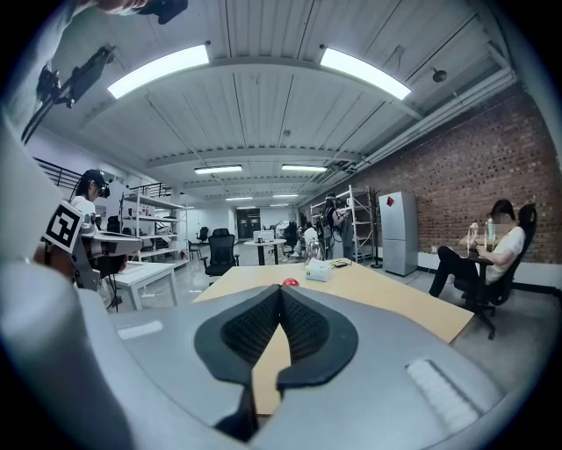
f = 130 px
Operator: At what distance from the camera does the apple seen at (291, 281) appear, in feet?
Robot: 1.8 ft
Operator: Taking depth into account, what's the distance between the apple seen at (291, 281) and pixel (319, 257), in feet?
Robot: 1.1 ft
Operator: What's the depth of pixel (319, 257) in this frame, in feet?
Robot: 2.7 ft
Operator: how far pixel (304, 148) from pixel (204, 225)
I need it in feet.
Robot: 15.7 ft
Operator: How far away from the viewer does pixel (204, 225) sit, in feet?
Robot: 16.8 ft
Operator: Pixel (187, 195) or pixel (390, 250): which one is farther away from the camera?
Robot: pixel (187, 195)
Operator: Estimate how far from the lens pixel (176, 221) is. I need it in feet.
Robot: 11.8 ft
